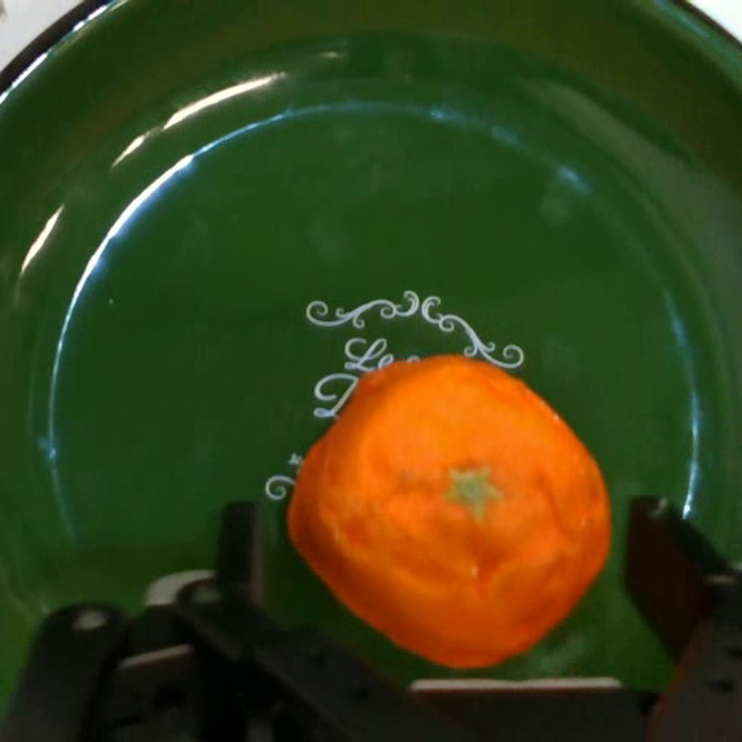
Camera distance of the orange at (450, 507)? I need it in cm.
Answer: The orange at (450, 507) sits about 18 centimetres away.
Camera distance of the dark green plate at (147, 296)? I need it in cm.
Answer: The dark green plate at (147, 296) sits about 23 centimetres away.
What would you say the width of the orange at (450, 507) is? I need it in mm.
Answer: The orange at (450, 507): about 59 millimetres.
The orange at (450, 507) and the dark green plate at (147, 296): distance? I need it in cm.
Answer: It's about 10 centimetres.
